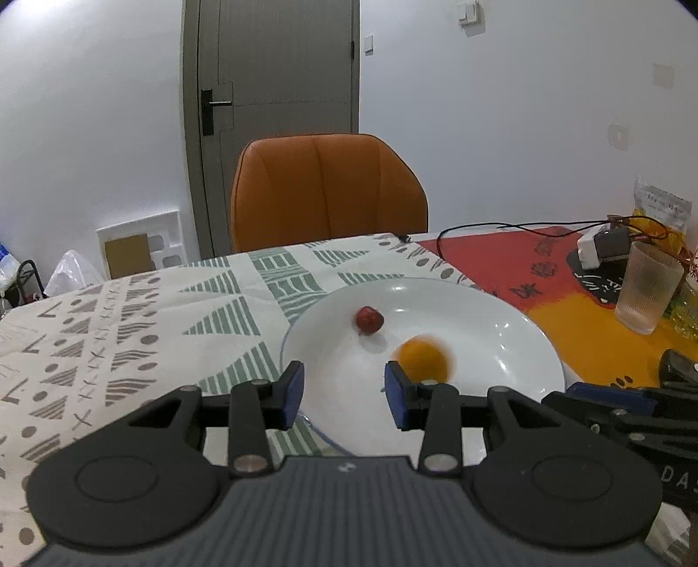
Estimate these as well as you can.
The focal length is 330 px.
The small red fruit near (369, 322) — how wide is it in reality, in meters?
0.024 meters.
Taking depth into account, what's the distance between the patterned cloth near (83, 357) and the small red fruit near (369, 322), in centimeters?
28.8 centimeters.
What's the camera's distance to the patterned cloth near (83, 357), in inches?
9.5 inches.
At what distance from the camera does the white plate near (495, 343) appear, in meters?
0.253 meters.
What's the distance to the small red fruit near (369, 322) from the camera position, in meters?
0.273 meters.
